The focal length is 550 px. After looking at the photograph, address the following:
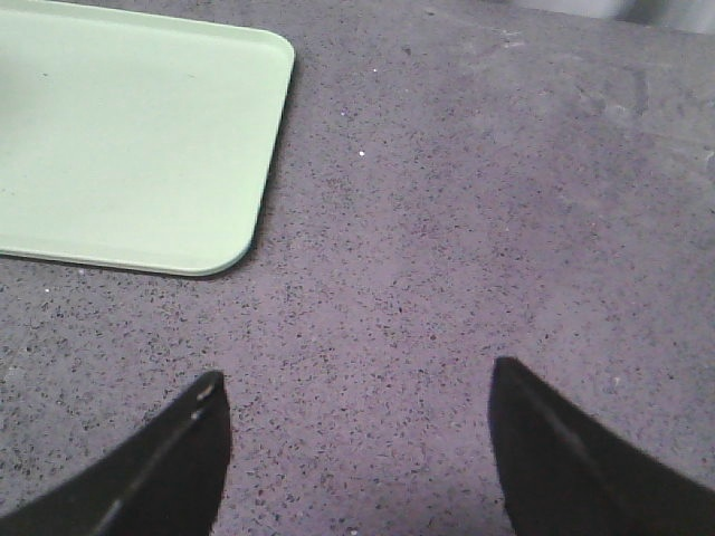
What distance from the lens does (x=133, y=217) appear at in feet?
1.22

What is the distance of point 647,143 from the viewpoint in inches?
18.69

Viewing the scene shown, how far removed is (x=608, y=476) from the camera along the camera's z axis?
0.236ft

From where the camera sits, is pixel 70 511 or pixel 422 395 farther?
pixel 422 395

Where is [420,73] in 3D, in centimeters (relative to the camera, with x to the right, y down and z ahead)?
(6.1, -16.6, 50.5)

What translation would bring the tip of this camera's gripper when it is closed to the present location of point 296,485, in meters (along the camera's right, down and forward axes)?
(-0.032, 0.086, 0.167)

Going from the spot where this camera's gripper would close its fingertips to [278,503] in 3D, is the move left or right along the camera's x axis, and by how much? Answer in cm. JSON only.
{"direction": "left", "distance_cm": 4.1}

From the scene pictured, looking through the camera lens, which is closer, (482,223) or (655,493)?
(655,493)

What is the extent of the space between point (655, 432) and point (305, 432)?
7.91 inches

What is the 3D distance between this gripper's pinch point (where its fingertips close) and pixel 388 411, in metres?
0.20

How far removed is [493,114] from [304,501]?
0.35 meters

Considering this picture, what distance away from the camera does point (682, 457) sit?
0.31m

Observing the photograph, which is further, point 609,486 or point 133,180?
point 133,180

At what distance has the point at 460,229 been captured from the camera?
39.7cm

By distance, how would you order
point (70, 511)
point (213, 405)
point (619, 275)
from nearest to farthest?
point (70, 511), point (213, 405), point (619, 275)

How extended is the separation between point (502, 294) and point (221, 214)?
198mm

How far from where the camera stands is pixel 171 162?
40.6 cm

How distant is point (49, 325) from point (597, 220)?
0.38 meters

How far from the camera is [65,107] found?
0.43 m

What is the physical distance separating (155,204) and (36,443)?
0.542 feet

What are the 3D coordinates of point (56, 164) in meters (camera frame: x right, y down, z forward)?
(-0.211, -0.064, 0.394)

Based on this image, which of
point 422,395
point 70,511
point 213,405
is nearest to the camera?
point 70,511

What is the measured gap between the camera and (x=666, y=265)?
396 mm

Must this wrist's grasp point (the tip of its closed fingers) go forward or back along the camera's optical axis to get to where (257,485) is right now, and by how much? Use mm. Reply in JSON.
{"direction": "forward", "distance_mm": 165}

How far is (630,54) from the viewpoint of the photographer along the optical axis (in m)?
0.56

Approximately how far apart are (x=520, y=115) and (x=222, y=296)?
303 millimetres

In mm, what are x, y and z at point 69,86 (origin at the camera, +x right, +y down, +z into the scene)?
(-227, -135, 443)
